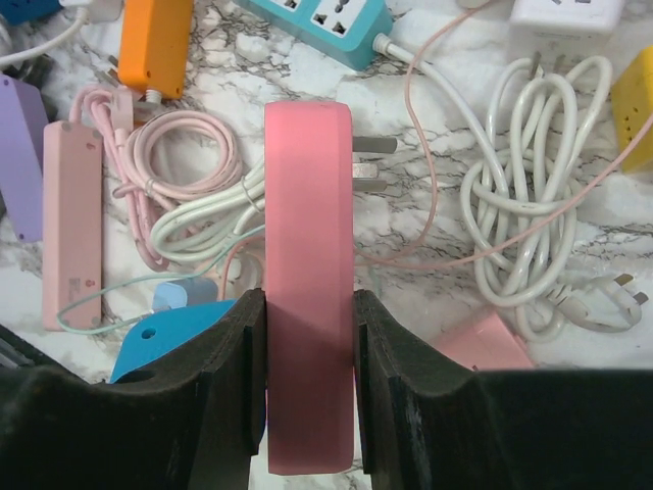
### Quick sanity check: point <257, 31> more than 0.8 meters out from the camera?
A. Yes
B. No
B

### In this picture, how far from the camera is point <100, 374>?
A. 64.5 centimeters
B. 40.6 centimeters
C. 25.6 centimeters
B

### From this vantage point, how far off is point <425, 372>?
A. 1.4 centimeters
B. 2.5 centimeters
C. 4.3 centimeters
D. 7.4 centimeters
D

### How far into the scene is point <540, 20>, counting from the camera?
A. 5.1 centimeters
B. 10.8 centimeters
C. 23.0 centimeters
C

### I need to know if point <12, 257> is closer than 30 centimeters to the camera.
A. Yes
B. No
B

